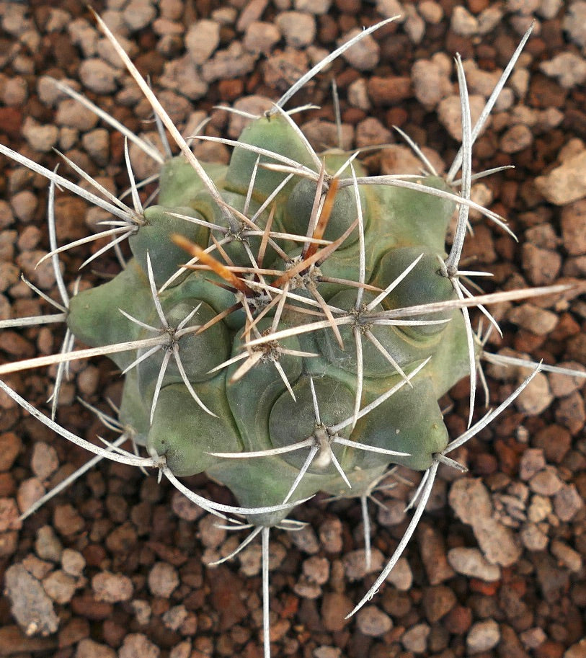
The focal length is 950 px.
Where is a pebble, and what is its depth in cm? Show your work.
Pixel: (484, 521)
Endpoints: (456, 480), (511, 564)
Apparent span = √((511 − 456)² + (564 − 480)²) = 100 px
Physical span ≈ 1.9 cm
Depth = focal length × physical span ÷ apparent span = 950 × 1.9 ÷ 100 = 18.1 cm
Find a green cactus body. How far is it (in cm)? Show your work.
Pixel: (224, 339)
Endpoints: (80, 293), (466, 371)
Apparent span = √((466 − 80)² + (371 − 293)²) = 394 px
Physical span ≈ 5.8 cm
Depth = focal length × physical span ÷ apparent span = 950 × 5.8 ÷ 394 = 14.0 cm
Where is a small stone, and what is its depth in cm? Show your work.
Pixel: (29, 602)
Endpoints: (9, 566), (47, 634)
Apparent span = √((47 − 9)² + (634 − 566)²) = 78 px
Physical span ≈ 1.4 cm
Depth = focal length × physical span ÷ apparent span = 950 × 1.4 ÷ 78 = 17.1 cm
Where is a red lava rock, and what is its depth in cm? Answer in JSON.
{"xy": [335, 610], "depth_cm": 17.8}
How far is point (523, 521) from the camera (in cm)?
18.0
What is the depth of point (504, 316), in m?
0.19
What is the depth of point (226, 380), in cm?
14.1
